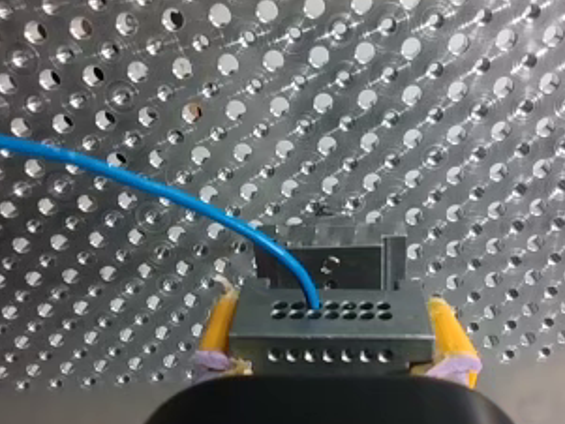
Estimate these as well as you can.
1. what depth is the grey connector at <329, 323> at
A rough figure will do. Reply in plain English.
Estimated at 131 mm.
2. Can you estimate how far the grey connector at <329, 323> is from the spot at pixel <503, 348>? A rough figure will do. Reply in plain English.
Just about 212 mm.
3. Checking: how far is the spot at pixel <366, 53> from my camera right now? A rough figure will do. Reply in plain English.
246 mm.
4. In this photo, does the spot at pixel <395, 25> lie less than 100 mm from the point the shot was taken from?
no
5. which one is more distant the perforated table at <534, 132> or the spot at pixel <485, 318>
Reply in plain English.
That would be the spot at pixel <485, 318>.
6. The spot at pixel <503, 348> — depth? A rough figure will do. Reply in plain English.
About 304 mm from the camera.
7. Give me the range from the camera to the spot at pixel <490, 280>. A rough figure will do. Reply in plain English.
About 291 mm from the camera.
8. Compare the depth of the spot at pixel <291, 308> and the spot at pixel <49, 12>. Which is farther? Reply in plain English.
Farther: the spot at pixel <49, 12>
